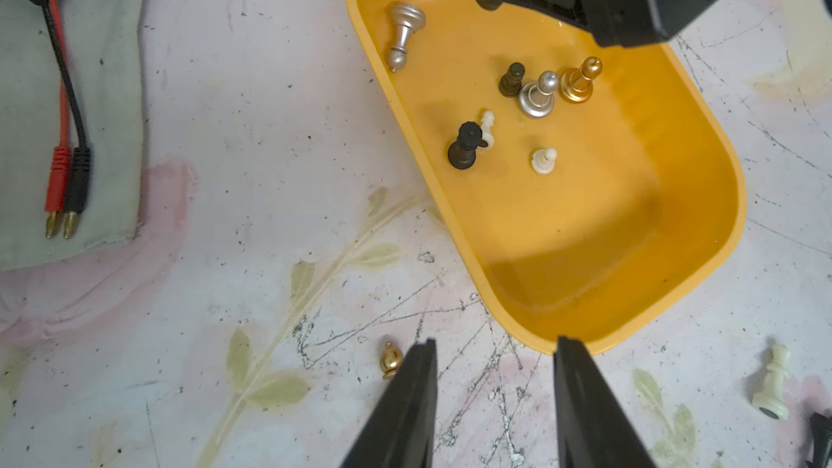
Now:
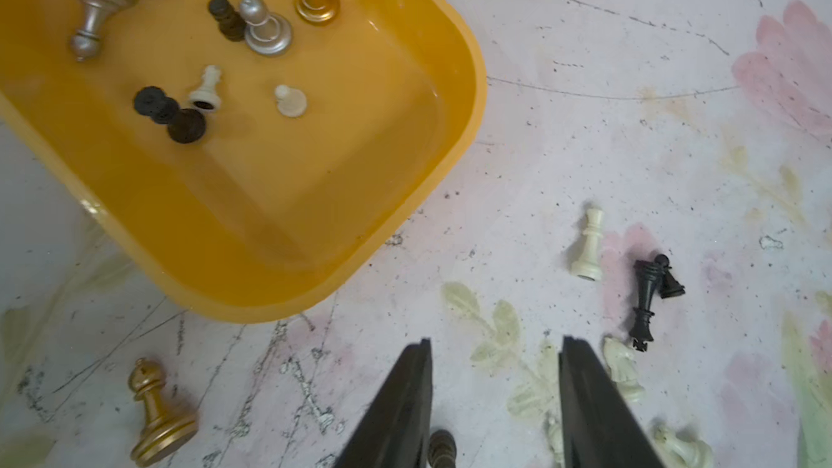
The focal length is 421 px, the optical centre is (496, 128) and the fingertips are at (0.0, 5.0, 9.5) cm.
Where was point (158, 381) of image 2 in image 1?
[402, 368]
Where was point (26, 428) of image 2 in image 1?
[291, 368]
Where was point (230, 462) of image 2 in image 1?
[435, 466]
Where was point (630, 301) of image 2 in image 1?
[802, 452]
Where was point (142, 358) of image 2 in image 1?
[389, 341]
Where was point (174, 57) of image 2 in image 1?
[459, 94]
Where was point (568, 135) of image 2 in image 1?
[761, 267]
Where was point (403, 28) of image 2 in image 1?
[644, 130]
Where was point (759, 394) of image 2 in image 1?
out of view
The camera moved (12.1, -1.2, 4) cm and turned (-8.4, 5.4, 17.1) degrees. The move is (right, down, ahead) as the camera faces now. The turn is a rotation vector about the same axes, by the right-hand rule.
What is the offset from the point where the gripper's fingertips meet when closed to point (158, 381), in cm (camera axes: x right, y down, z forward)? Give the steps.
In image 1: (402, 368)
Lens distortion: small
Without the rotation = (402, 368) rotated by (8.4, -5.4, -17.1) degrees = (431, 317)
Parallax in x = 431 - 158 = 273 px
Pixels from centre = 431 - 496 = -65 px
Depth = (focal length * move right - pixels from centre * move ahead) / parallax = (421 * 12.1 - (-65) * 4) / 273 = (5094.1 - (-260)) / 273 = 5354.1 / 273 = 19.6 cm
Right of the camera ~ -15.8 cm
Down from the camera ~ 11.1 cm
Offset = (right, down, depth) - fingertips = (-15.8, 11.1, 19.6) - (0.0, 5.0, 9.5) = (-15.8, 6.1, 10.1) cm
If I closed now, would that point be between the fingertips? no
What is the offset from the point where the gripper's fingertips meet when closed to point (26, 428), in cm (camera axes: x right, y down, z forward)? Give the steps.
In image 1: (291, 368)
Lens distortion: small
Without the rotation = (291, 368) rotated by (8.4, -5.4, -17.1) degrees = (328, 353)
Parallax in x = 328 - 26 = 302 px
Pixels from centre = 328 - 496 = -168 px
Depth = (focal length * move right - pixels from centre * move ahead) / parallax = (421 * 12.1 - (-168) * 4) / 302 = (5094.1 - (-672)) / 302 = 5766.1 / 302 = 19.1 cm
Right of the camera ~ -21.4 cm
Down from the camera ~ 12.8 cm
Offset = (right, down, depth) - fingertips = (-21.4, 12.8, 19.1) - (0.0, 5.0, 9.5) = (-21.4, 7.8, 9.6) cm
If I closed now, would that point be between the fingertips? no
